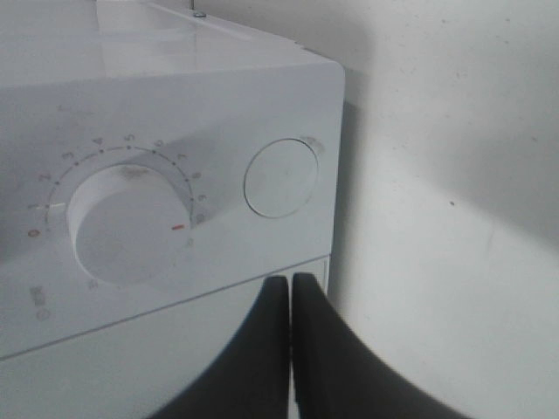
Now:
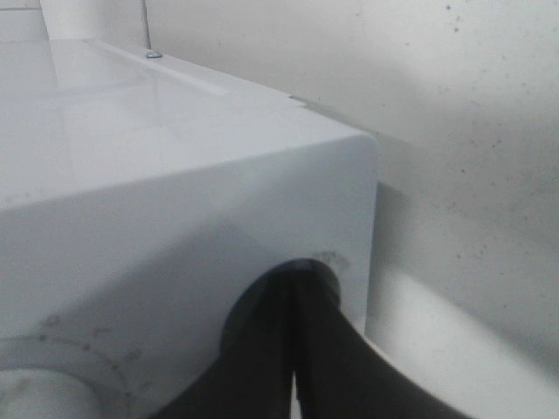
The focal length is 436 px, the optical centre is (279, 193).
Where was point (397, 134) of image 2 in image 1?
[362, 70]
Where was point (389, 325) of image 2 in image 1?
[355, 204]
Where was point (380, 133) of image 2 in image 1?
[352, 70]
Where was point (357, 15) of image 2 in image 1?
out of view
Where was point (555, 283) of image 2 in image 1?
[439, 153]
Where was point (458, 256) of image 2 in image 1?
[393, 147]
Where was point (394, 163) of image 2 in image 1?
[360, 90]
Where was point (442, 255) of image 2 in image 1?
[385, 148]
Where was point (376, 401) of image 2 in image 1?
on the gripper
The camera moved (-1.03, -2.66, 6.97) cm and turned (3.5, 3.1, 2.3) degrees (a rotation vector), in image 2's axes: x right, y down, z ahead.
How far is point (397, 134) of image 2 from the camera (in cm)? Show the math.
Match in image 1: (362, 70)
Lens distortion: small
Corrected for the turn = (362, 70) rotated by (-3.5, -3.1, -2.3) degrees = (332, 97)
Disparity in x = 332 − 397 = -65 px
Pixels from centre = 332 − 279 = 53 px
Depth = (focal length × move right − pixels from centre × move ahead) ÷ disparity = (436 × (-1.03) − 53 × 6.97) ÷ (-65) = (-449.08 − 369.41) ÷ (-65) = -818.49 ÷ (-65) = 12.6 cm
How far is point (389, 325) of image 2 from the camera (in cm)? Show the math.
Match in image 1: (355, 204)
Lens distortion: small
Corrected for the turn = (355, 204) rotated by (-3.5, -3.1, -2.3) degrees = (332, 228)
Disparity in y = 228 − 325 = -97 px
Pixels from centre = 228 − 193 = 35 px
Depth = (focal length × move down − pixels from centre × move ahead) ÷ disparity = (436 × (-2.66) − 35 × 6.97) ÷ (-97) = (-1159.76 − 243.95) ÷ (-97) = -1403.71 ÷ (-97) = 14.5 cm
